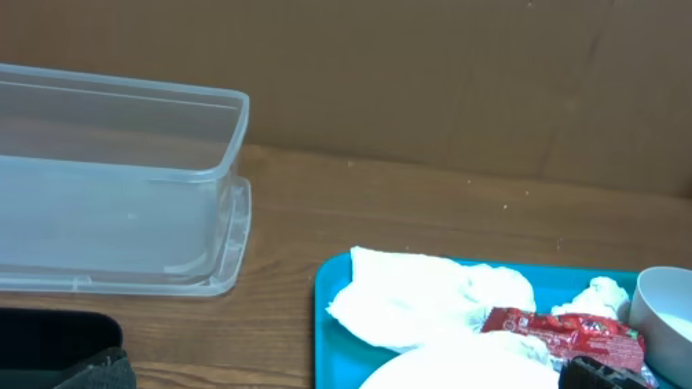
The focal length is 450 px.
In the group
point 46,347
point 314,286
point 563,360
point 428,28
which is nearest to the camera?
point 46,347

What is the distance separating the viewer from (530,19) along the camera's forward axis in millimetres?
545

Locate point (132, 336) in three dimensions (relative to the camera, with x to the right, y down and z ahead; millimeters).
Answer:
(-144, 96, 298)

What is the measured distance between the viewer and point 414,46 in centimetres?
55.8

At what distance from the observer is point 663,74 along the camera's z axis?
0.581 meters

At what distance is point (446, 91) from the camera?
1.919 ft

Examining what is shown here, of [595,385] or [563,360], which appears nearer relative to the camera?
[595,385]

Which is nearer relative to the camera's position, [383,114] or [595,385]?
[595,385]

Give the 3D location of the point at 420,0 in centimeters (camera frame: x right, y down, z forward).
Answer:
(8.7, -22.7, 53.3)

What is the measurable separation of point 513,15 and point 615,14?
0.411 feet

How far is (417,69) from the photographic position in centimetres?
57.2

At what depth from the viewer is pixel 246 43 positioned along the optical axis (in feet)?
1.818

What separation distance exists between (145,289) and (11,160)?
122 mm

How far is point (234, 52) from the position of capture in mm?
559

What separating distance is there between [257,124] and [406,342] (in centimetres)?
39.6

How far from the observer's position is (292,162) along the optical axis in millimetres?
580

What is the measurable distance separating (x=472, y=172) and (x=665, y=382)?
0.362 meters

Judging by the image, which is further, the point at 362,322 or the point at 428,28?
the point at 428,28

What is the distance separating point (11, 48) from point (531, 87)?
2.145 ft

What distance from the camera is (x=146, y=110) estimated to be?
1.431ft

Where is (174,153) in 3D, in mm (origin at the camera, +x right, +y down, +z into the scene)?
(-176, -42, 460)

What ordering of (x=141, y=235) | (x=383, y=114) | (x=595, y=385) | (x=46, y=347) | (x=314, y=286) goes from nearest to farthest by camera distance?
(x=595, y=385)
(x=46, y=347)
(x=141, y=235)
(x=314, y=286)
(x=383, y=114)

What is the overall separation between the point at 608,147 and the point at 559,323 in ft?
1.366
